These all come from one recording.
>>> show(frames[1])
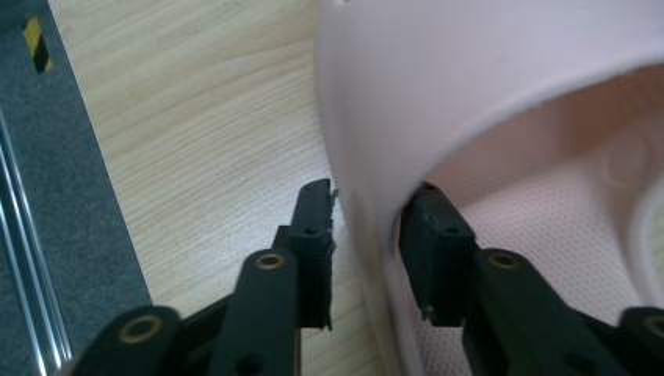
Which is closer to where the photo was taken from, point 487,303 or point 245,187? Point 487,303.
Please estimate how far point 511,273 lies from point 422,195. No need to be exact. 3 cm.
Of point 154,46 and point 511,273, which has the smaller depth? Point 511,273.
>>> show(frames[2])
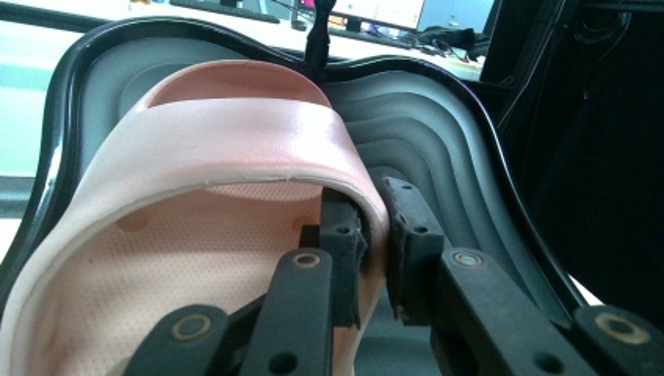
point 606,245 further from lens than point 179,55 Yep.
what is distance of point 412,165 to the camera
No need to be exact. 23 cm.
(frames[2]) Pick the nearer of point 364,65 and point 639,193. Point 364,65.
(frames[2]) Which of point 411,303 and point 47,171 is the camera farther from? Point 47,171.
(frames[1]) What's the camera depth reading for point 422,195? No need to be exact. 9 cm.
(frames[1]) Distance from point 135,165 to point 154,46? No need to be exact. 6 cm.
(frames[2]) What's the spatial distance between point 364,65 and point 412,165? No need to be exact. 8 cm.
